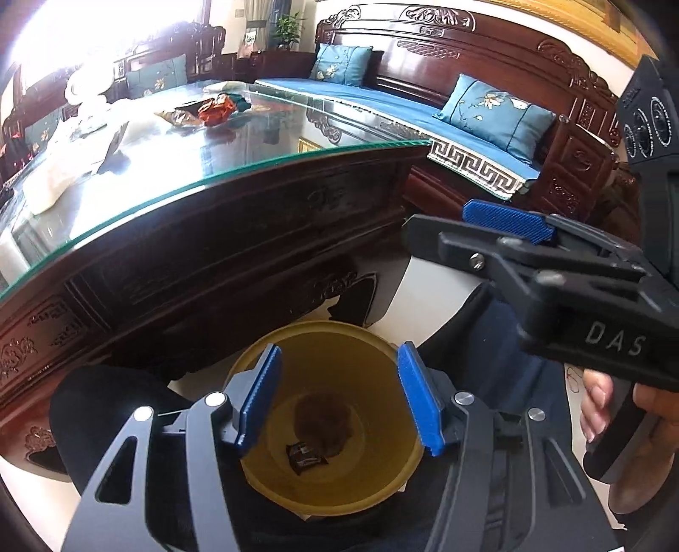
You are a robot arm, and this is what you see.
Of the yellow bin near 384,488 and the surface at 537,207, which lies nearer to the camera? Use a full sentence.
Depth-wise, of the yellow bin near 384,488 and the surface at 537,207, the nearer is the yellow bin near 384,488.

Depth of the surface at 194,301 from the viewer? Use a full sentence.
Relative to the camera, the surface at 194,301 sits at a depth of 268 millimeters.

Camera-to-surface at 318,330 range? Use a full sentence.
Along the camera's viewing axis, the surface at 318,330 is 399 millimeters out.

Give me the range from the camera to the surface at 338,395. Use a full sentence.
The photo places the surface at 338,395 at a depth of 541 millimeters.

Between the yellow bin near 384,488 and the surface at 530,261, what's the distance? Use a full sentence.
In the real scene, the yellow bin near 384,488 and the surface at 530,261 are separated by 325 millimeters, point to point.

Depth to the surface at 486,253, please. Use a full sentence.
Along the camera's viewing axis, the surface at 486,253 is 79 millimeters out.

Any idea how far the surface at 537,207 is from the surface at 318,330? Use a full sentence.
A string stretched from the surface at 537,207 to the surface at 318,330 would measure 662 millimeters.

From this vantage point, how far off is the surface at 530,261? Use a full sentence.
The surface at 530,261 is at a depth of 63 millimeters.

